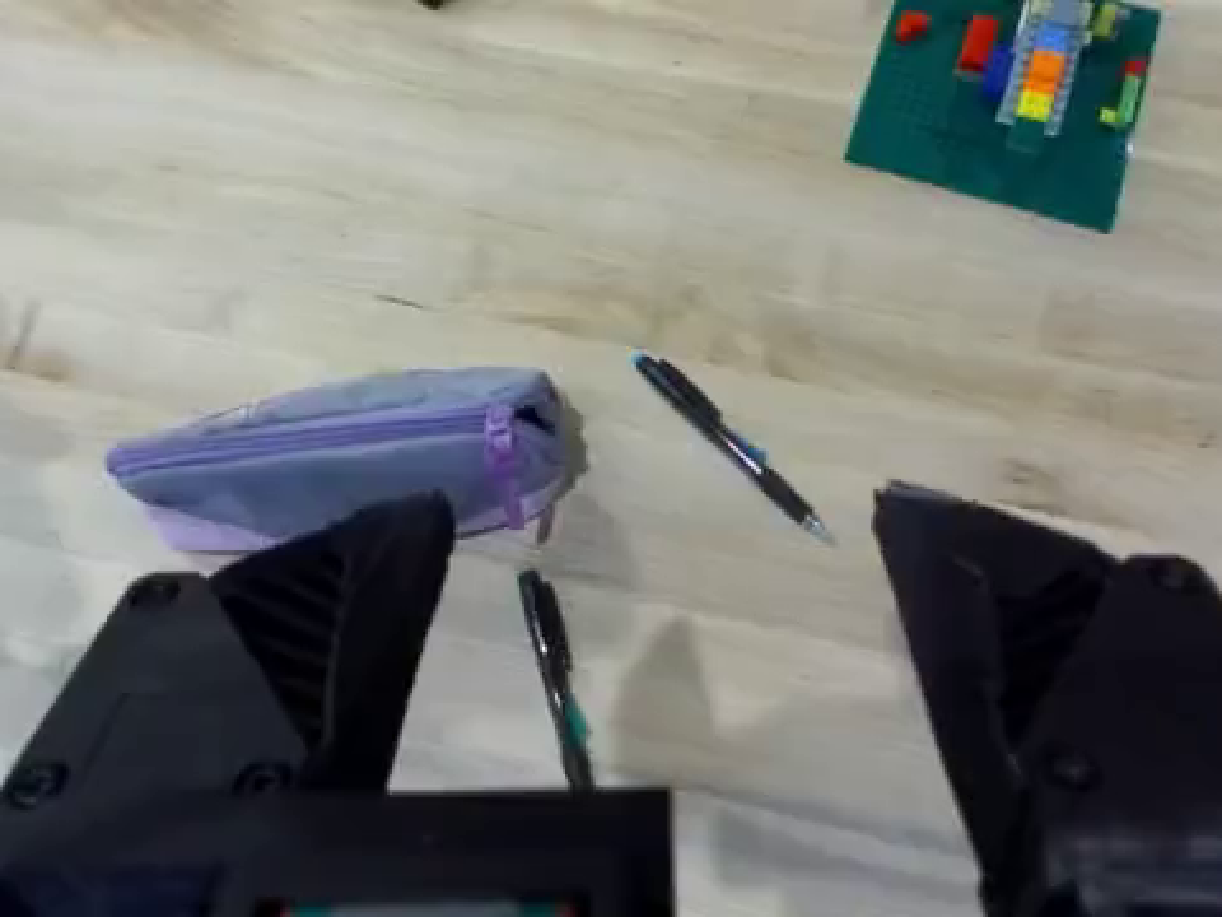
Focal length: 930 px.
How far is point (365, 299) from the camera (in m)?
0.545
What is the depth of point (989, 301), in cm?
53.2
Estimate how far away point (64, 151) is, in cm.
57.9
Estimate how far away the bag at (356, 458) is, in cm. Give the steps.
Actual span ≈ 21.2 cm
Edges: (111, 477), (571, 443)
Span in pixels = √((571 - 111)² + (477 - 443)²) = 461 px
Depth = focal length · actual span / span in pixels = 930 · 21.2 / 461 = 42.8 cm
